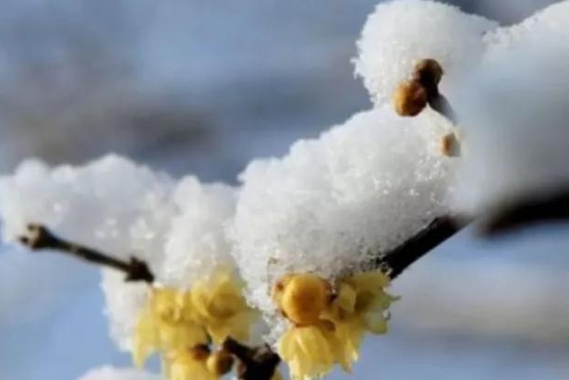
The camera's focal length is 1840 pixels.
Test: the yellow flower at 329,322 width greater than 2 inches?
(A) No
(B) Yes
(A)
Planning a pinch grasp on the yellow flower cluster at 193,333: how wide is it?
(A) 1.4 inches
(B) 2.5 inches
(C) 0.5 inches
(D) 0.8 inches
(A)
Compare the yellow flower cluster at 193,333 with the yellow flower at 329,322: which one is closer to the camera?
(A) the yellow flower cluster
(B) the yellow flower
(B)
